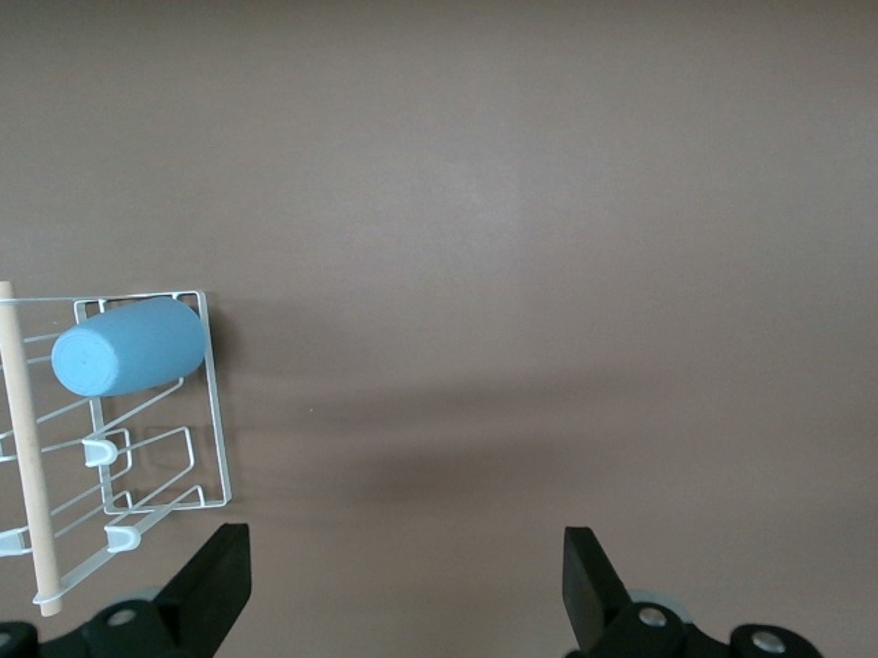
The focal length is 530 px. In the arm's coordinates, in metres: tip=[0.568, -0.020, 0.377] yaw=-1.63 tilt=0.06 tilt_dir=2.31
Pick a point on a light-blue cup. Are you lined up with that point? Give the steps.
Light-blue cup: pixel (139, 346)
Spot straight below the gripper: (448, 348)
Error right in the picture ≈ -0.244 m
Error up in the picture ≈ 0.024 m
Picture right, in the arm's axes = (cos(yaw), sin(yaw)) = (cos(-1.63), sin(-1.63)) = (-0.059, -0.998)
Picture up, in the arm's axes = (-sin(yaw), cos(yaw)) = (0.998, -0.059)
Move = error right · picture right + error up · picture up = -0.244 · (-0.059, -0.998) + 0.024 · (0.998, -0.059) = (0.038, 0.242) m
Goal = tip + move = (0.568, -0.020) + (0.038, 0.242) = (0.606, 0.222) m
Distance to move = √(0.038² + 0.242²) = 0.245 m
Lined up (within 0.02 m)? 0.245 ≥ 0.02, so no
